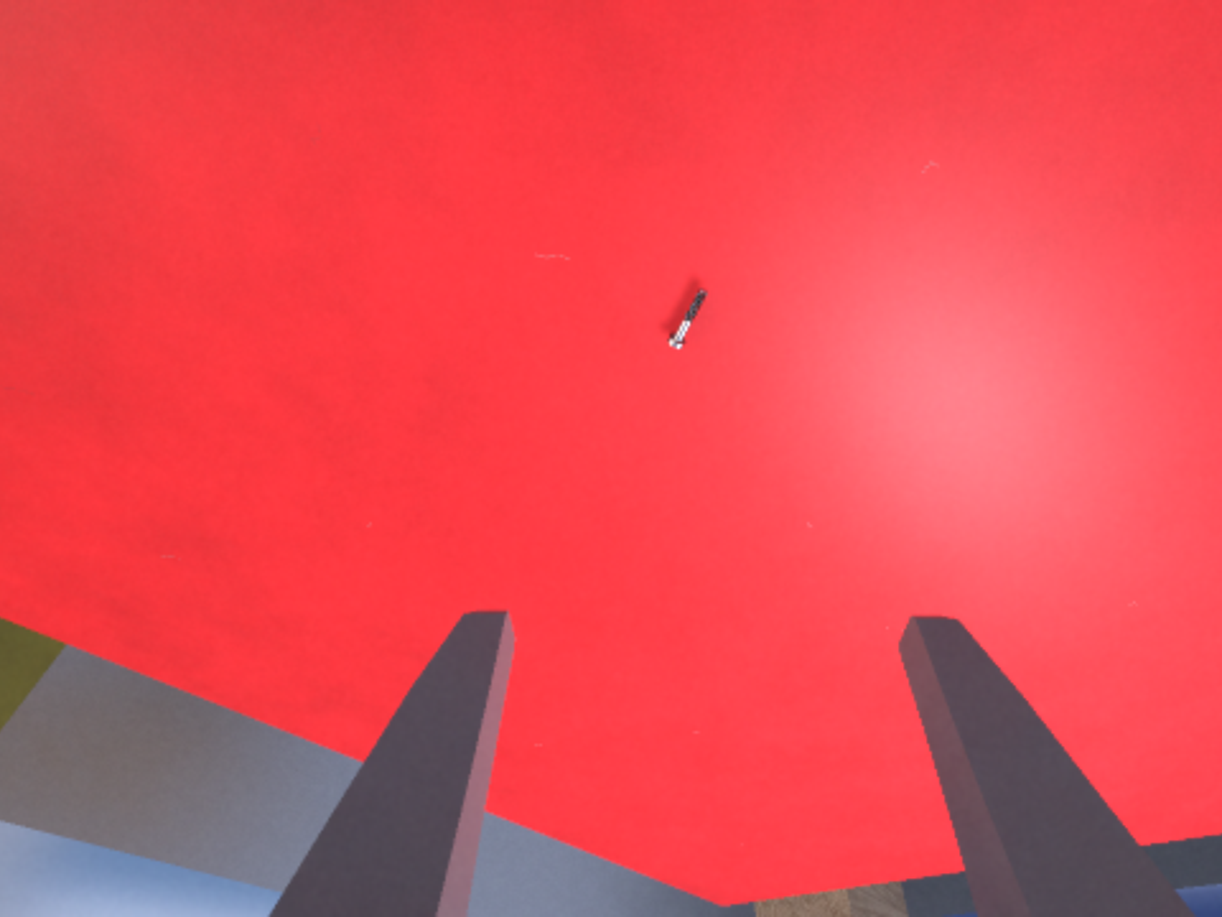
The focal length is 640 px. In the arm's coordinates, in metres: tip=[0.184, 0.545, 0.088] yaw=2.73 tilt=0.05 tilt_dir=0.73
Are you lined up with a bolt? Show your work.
Bolt: at (691, 314)
Going straight down, the gripper lands at: (694, 303)
Error right in the picture ≈ -0.001 m
Error up in the picture ≈ -0.004 m
Picture right, in the arm's axes = (cos(yaw), sin(yaw)) = (cos(2.73), sin(2.73)) = (-0.916, 0.400)
Picture up, in the arm's axes = (-sin(yaw), cos(yaw)) = (-0.400, -0.916)
Move = error right · picture right + error up · picture up = -0.001 · (-0.916, 0.400) + (-0.004) · (-0.400, -0.916) = (0.003, 0.003) m
New position = tip + move = (0.184, 0.545) + (0.003, 0.003) = (0.187, 0.548) m
Length of the move = √(0.003² + 0.003²) = 0.004 m
Lined up (within 0.02 m)? 0.004 < 0.02, so yes
